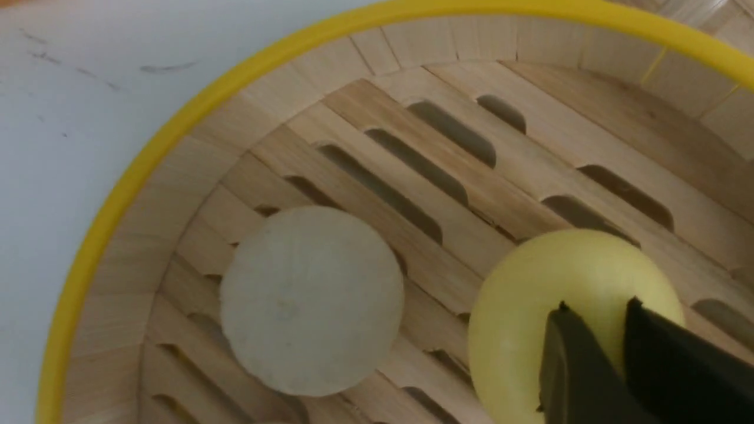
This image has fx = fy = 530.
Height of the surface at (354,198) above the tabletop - 2.9 centimeters
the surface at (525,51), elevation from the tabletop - 4.1 centimeters
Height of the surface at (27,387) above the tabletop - 0.0 centimeters
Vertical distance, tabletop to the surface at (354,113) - 3.0 centimeters
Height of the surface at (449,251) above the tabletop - 2.9 centimeters
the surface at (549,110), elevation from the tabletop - 3.0 centimeters
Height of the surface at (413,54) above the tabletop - 4.4 centimeters
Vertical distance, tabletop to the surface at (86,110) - 0.0 centimeters
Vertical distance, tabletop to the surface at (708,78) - 5.4 centimeters
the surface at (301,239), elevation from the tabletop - 5.5 centimeters
